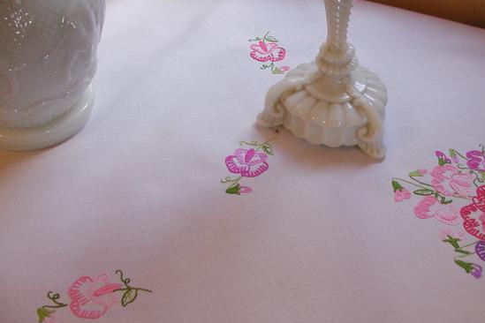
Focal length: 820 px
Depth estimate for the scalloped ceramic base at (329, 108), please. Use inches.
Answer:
29.4
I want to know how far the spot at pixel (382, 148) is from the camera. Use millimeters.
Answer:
756
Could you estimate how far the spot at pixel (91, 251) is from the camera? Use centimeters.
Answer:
67.7
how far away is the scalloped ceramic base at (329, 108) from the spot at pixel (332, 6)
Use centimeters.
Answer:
9.6
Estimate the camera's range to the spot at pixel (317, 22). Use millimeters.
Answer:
915
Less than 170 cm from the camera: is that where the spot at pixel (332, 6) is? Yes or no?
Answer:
yes
